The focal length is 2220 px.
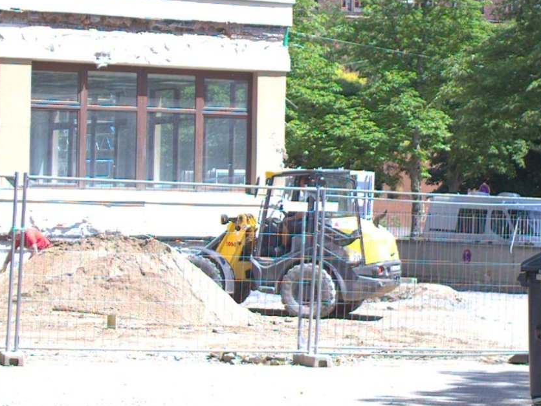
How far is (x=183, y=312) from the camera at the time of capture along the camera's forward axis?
33890mm

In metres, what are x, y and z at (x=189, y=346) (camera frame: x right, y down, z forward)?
(-0.99, 1.74, 27.07)

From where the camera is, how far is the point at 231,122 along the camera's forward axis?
152 feet

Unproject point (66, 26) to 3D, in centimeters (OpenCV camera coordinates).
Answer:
(-408, -350, 4434)

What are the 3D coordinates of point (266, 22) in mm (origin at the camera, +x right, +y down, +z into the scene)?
(-83, -3749, 46492)

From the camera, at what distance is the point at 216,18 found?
150 ft

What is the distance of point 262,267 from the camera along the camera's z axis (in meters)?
37.6

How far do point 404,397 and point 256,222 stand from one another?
687 inches

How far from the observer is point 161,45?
4523 cm

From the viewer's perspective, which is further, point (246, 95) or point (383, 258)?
point (246, 95)

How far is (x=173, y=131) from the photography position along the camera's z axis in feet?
171

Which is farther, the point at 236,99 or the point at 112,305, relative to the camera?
the point at 236,99

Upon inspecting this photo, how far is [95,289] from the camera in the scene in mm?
34281

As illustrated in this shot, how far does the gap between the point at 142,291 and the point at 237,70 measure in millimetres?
12860

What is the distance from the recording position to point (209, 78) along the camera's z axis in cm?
4664

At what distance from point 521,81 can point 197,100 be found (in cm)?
962

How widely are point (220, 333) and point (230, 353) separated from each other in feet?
13.9

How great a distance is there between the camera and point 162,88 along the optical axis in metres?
45.5

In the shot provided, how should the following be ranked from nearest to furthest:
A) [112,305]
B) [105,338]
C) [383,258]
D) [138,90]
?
[105,338], [112,305], [383,258], [138,90]

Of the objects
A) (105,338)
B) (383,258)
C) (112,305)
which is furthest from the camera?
(383,258)

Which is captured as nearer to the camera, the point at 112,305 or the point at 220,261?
the point at 112,305

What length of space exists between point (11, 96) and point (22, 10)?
1699mm

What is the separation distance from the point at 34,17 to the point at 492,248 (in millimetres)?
16554
